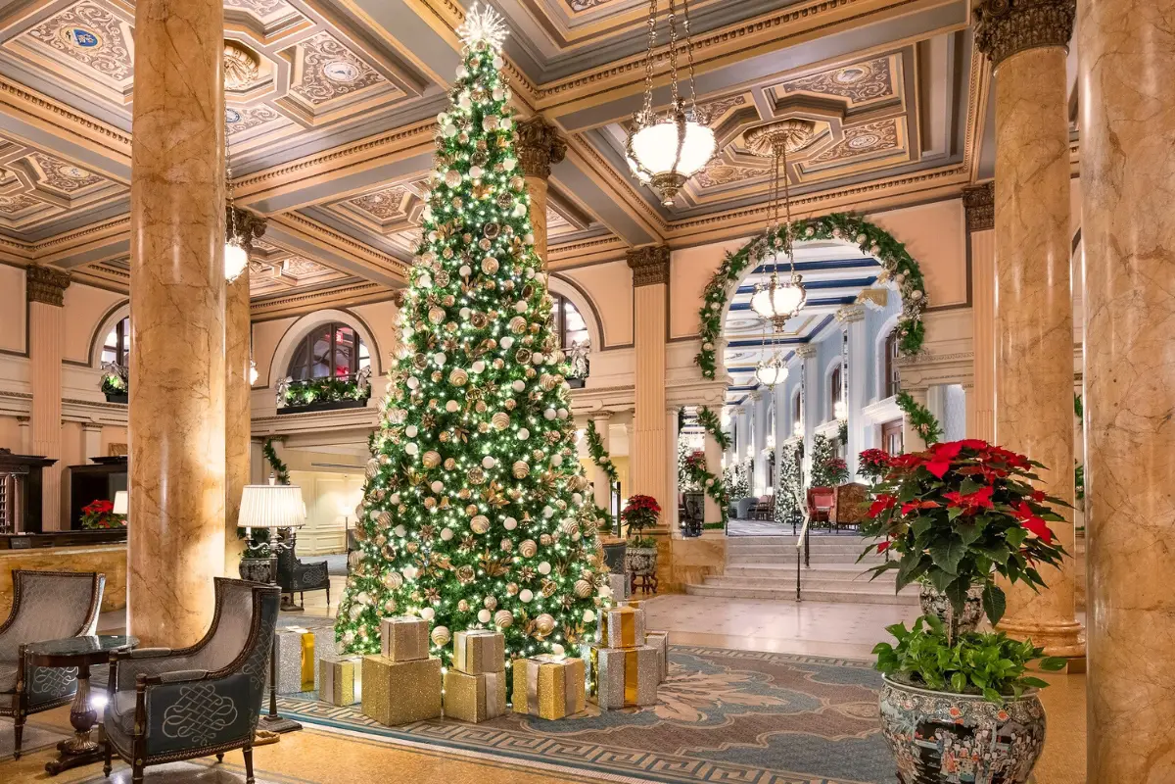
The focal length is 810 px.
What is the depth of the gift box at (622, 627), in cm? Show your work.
Edge pixels: (599, 627), (645, 627)
Actual size ≈ 30.1 cm
Apparent size = 645 − 599 = 46 px
Depth = focal length × actual size ÷ apparent size = 810 × 30.1 ÷ 46 = 530.0 cm
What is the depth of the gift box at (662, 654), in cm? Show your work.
Edge pixels: (658, 631), (658, 684)
Actual size ≈ 37.8 cm
Apparent size = 684 − 631 = 53 px
Depth = focal length × actual size ÷ apparent size = 810 × 37.8 ÷ 53 = 577.7 cm
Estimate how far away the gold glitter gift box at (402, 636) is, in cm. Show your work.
Edge pixels: (380, 638), (428, 638)
Actual size ≈ 29.0 cm
Apparent size = 428 − 380 = 48 px
Depth = focal length × actual size ÷ apparent size = 810 × 29.0 ÷ 48 = 489.4 cm
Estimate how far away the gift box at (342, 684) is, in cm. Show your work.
Edge pixels: (340, 656), (340, 706)
Actual size ≈ 32.0 cm
Apparent size = 706 − 656 = 50 px
Depth = focal length × actual size ÷ apparent size = 810 × 32.0 ÷ 50 = 518.4 cm
